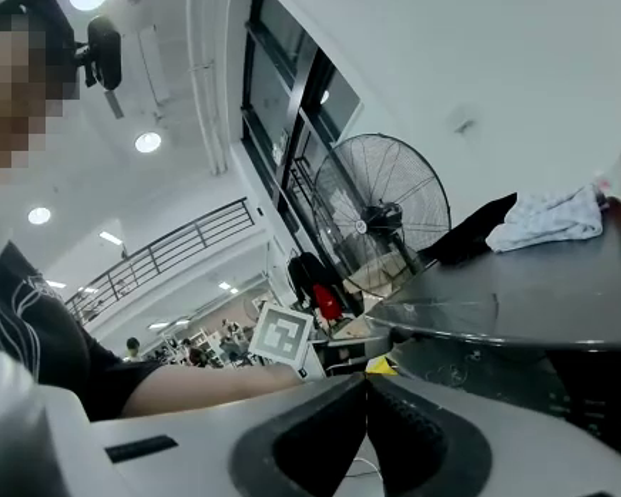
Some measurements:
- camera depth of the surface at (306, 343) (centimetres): 25
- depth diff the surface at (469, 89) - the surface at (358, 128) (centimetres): -115
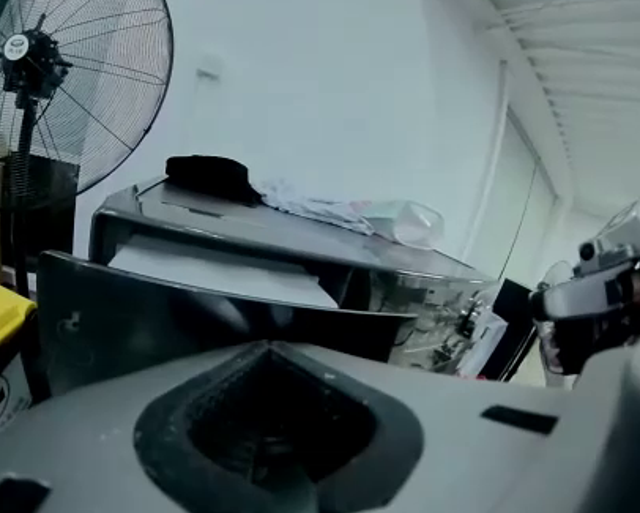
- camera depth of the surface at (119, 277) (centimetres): 9
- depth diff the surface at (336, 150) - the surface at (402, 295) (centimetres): 74
